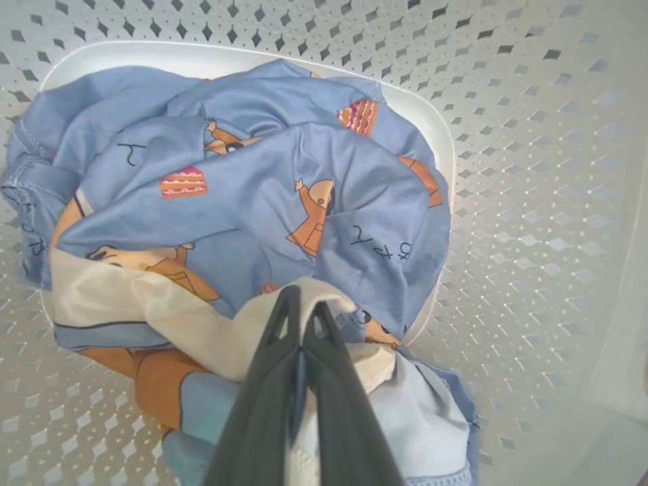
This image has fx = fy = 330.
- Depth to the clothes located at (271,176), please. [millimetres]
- 159 millimetres
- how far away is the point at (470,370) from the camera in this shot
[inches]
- 7.3 inches
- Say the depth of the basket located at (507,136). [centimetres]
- 17.9 centimetres
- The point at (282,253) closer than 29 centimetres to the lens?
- yes
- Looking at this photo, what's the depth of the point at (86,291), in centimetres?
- 12.2 centimetres
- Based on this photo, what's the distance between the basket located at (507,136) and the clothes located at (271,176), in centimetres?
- 12.4 centimetres
